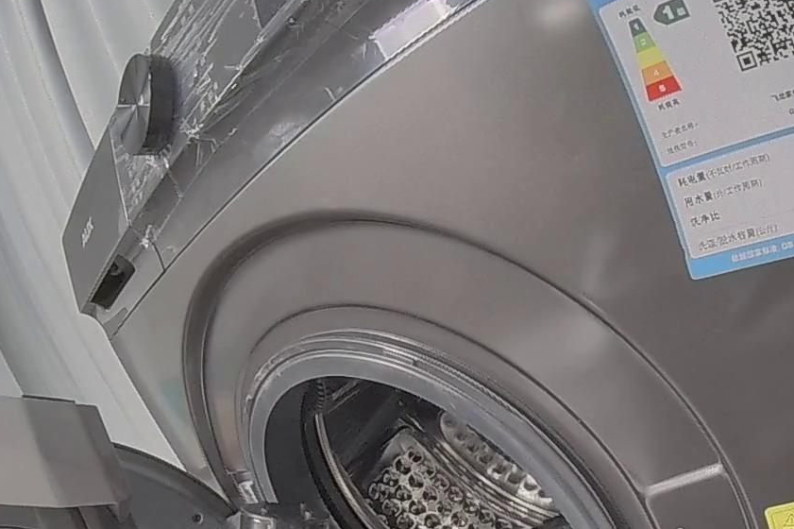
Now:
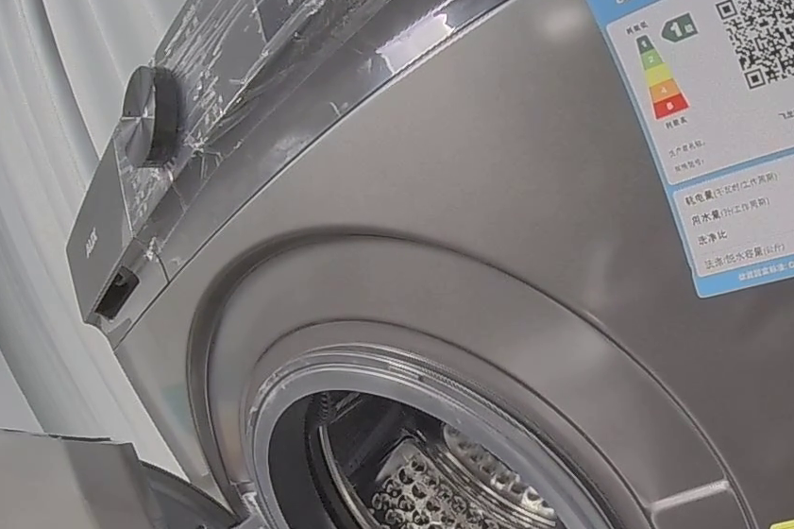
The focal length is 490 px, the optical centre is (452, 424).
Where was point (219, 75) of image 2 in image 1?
[215, 61]
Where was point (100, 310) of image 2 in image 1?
[96, 299]
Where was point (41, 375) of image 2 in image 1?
[37, 368]
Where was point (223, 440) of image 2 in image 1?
[220, 431]
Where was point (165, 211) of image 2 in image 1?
[161, 198]
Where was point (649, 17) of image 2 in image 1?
[641, 0]
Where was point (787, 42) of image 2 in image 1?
[779, 24]
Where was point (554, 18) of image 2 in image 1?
[548, 3]
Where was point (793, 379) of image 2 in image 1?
[786, 361]
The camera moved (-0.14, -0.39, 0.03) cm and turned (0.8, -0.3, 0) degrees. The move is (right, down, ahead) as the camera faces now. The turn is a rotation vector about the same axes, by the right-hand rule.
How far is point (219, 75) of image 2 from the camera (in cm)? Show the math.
Same point in image 1: (215, 61)
Lens distortion: too large to triangulate
Depth by eye ≈ 19.1 cm
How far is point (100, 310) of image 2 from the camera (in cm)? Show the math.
Same point in image 1: (96, 299)
Lens distortion: too large to triangulate
Depth by eye ≈ 39.8 cm
